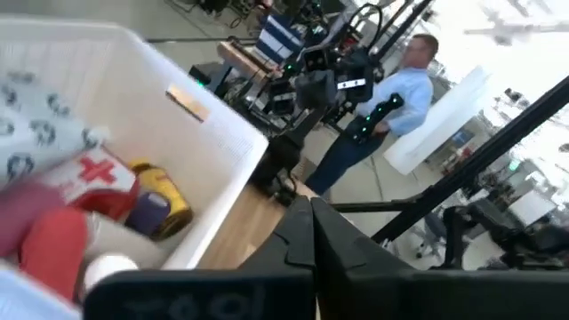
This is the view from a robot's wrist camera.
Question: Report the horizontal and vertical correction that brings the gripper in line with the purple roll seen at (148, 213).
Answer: left: 7.7 inches, down: 5.5 inches

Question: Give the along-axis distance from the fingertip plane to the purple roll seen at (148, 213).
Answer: 9.4 inches

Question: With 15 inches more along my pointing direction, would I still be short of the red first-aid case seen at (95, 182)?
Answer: nope

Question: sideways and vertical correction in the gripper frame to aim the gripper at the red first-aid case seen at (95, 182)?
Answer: left: 10.4 inches, down: 3.9 inches

